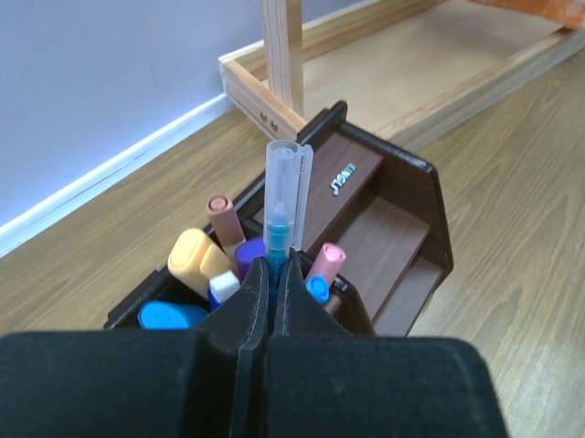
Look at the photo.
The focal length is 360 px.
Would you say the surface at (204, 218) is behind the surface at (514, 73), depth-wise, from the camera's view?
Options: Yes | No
No
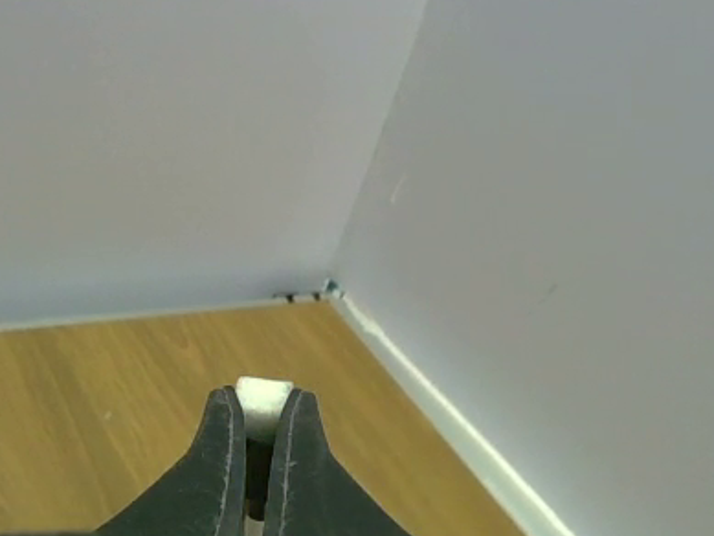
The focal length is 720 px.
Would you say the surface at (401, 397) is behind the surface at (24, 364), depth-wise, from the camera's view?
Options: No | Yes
Yes
